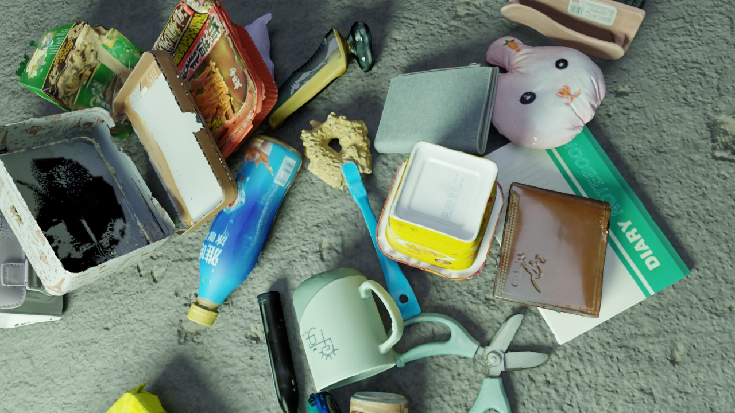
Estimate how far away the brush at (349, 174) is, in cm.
58.6
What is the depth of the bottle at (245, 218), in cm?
59.7
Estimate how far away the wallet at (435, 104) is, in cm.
58.8
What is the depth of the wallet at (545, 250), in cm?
52.7
